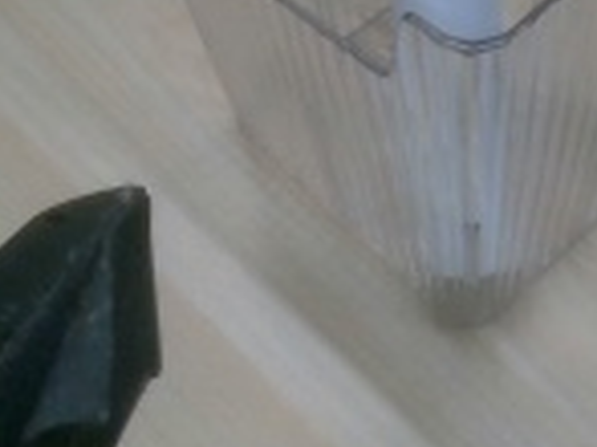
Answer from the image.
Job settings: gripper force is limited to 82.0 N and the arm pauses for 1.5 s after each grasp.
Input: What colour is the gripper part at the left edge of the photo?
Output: It is black.
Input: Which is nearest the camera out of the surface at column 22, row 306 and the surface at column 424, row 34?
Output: surface at column 22, row 306
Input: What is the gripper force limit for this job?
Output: The gripper force limit is 82.0 N.
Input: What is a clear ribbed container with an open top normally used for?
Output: It is normally used for holding small items or liquids.
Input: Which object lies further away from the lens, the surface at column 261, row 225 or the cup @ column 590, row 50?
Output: surface at column 261, row 225
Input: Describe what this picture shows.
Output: A clear ribbed plastic container with something pale inside it stands on a light wood-look surface, with a dark gripper finger at the lower left.
